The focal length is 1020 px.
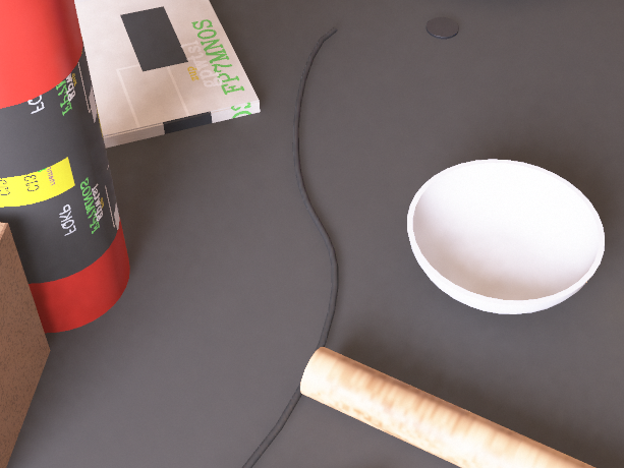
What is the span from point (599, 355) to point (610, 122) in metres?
0.18

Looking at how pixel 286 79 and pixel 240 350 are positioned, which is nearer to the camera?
pixel 240 350

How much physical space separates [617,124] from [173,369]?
0.32 m

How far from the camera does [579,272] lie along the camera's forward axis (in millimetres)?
533

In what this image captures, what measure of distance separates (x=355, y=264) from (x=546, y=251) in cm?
10.5

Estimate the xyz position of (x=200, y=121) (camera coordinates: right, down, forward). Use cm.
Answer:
(-6.9, -6.9, 63.3)

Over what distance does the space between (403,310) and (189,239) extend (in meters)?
0.13

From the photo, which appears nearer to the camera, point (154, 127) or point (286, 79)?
point (154, 127)

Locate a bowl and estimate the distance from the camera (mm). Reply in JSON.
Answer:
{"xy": [505, 235], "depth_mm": 569}

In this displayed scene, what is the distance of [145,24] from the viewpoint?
27.16 inches

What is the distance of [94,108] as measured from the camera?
1.537ft

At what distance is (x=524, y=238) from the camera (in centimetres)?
56.7

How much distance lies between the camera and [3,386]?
46.5cm

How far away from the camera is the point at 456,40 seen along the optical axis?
0.69 metres

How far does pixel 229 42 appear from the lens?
67.7cm

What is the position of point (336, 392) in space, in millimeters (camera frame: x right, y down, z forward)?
(11, 74, 481)

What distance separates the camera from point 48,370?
51.5 centimetres

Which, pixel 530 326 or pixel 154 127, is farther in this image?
pixel 154 127
